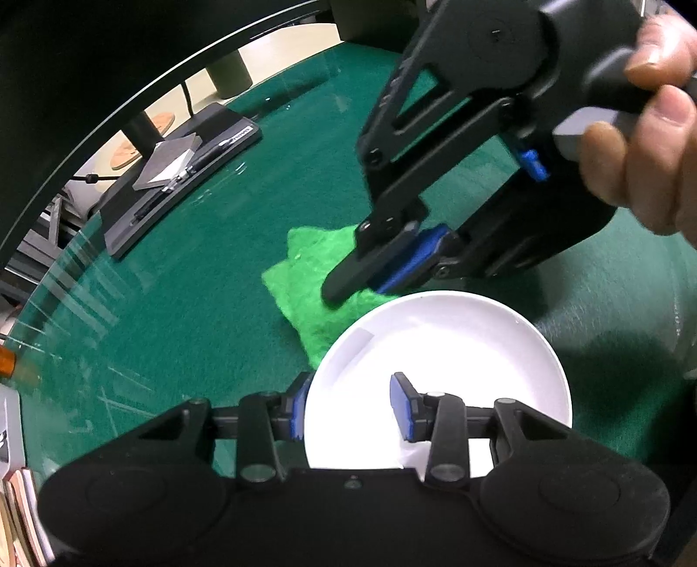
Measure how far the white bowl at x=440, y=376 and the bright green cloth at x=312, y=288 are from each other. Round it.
I'd say 8 centimeters.
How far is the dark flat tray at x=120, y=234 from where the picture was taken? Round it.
30 centimeters from the camera.
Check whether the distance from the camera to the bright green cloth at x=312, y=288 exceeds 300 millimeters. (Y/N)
N
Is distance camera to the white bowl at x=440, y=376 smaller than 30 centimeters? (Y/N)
Y
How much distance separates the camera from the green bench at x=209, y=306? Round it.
Close to 24 centimeters.
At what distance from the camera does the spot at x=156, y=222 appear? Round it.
Around 31 centimeters.
